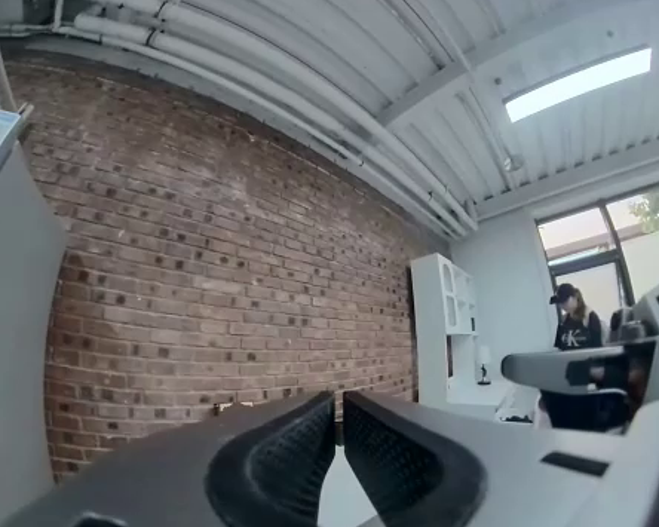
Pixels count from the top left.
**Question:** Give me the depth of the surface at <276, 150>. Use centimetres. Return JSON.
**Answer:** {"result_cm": 130.8}

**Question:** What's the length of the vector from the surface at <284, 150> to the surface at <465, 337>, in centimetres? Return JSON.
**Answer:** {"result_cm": 218.3}

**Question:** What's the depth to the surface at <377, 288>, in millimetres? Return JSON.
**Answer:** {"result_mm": 1565}

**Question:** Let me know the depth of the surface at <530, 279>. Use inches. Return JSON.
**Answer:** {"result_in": 76.8}

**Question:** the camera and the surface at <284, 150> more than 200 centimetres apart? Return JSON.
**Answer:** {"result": false}

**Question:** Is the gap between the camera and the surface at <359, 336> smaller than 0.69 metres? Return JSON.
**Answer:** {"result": false}

